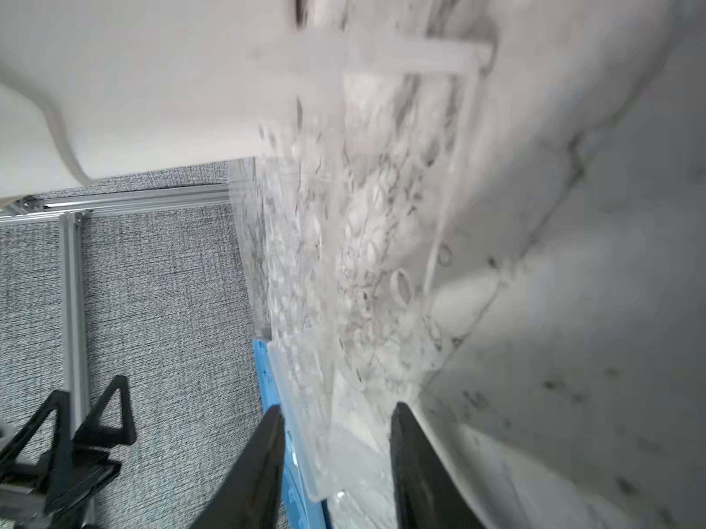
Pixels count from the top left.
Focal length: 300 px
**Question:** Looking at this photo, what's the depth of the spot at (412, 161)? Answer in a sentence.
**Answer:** Along the camera's viewing axis, the spot at (412, 161) is 0.083 m out.

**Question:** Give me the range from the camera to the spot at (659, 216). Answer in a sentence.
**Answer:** The distance between the lens and the spot at (659, 216) is 0.042 m.

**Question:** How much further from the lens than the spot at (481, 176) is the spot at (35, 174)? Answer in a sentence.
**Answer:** How much farther the spot at (35, 174) is than the spot at (481, 176) from the camera: 0.039 m.

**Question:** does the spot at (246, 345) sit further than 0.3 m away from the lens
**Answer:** yes

